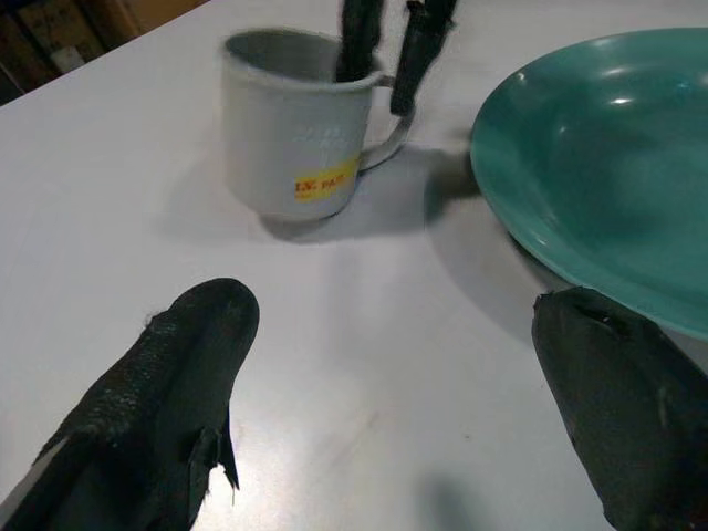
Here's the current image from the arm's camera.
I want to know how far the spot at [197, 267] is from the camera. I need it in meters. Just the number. 0.262
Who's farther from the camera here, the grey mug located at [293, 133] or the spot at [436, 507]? grey mug located at [293, 133]
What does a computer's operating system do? It manages the computer's hardware and lets other programs run on it.
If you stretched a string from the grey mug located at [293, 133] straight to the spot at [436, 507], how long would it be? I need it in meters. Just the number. 0.173
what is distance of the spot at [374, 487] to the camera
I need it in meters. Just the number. 0.177
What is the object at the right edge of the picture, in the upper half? A shiny teal dish
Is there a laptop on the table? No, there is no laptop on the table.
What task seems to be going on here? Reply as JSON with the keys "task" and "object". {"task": "gripping or moving a mug on a table", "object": "mug"}
